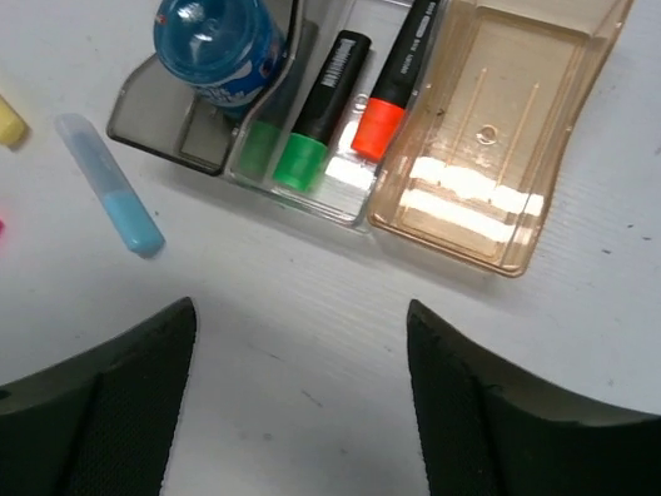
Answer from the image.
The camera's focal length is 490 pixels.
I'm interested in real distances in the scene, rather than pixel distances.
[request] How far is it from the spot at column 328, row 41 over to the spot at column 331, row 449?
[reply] 0.262 m
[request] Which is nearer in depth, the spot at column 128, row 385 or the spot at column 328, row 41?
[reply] the spot at column 128, row 385
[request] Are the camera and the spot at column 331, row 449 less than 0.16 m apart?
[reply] no
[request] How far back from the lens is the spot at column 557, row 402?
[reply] 0.075 m
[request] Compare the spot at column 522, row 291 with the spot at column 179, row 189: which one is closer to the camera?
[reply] the spot at column 522, row 291
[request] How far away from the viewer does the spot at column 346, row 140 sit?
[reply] 0.317 m
